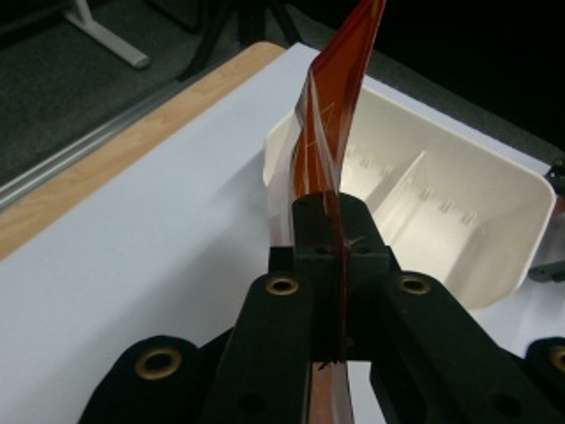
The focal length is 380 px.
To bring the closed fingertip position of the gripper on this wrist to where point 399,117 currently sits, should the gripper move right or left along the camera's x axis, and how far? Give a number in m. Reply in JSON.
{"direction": "right", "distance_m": 0.106}

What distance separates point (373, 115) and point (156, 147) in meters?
0.249

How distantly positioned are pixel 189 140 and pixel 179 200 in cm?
8.8

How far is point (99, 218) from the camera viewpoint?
392 millimetres

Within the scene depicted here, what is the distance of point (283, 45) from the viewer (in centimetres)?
163.3

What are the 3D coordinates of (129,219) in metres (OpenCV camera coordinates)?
(-0.155, 0.008, 0.393)

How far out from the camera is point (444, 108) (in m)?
1.389

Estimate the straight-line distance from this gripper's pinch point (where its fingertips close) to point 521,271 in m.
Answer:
0.248

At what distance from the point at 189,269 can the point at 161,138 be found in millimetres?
197

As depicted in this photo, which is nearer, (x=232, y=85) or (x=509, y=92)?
(x=232, y=85)

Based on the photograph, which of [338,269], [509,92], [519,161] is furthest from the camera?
[509,92]

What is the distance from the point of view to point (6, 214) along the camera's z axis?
16.11 inches

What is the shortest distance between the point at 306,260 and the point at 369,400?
273 millimetres

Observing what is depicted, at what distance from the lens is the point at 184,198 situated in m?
0.412

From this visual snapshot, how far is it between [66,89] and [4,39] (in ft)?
1.425

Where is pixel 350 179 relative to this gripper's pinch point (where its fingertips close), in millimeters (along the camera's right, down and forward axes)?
(65, -45, 319)

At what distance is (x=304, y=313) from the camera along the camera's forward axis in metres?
0.066

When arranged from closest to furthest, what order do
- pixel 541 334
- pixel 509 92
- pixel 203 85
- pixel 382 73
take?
1. pixel 541 334
2. pixel 203 85
3. pixel 509 92
4. pixel 382 73

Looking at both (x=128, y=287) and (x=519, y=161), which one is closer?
(x=128, y=287)

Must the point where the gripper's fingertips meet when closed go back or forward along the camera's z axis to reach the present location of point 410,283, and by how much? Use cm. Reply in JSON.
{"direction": "back", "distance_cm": 3.8}

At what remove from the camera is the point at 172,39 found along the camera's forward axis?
64.16 inches

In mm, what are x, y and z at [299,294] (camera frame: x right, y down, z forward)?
(3, 15, 72)

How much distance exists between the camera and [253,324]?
0.063 m

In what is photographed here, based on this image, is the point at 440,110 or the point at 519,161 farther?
the point at 440,110

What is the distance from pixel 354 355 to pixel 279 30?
181.7 centimetres

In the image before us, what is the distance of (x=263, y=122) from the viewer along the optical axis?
48.4 cm

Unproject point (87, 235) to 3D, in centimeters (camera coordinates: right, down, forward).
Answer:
(-19.2, 2.3, 38.0)
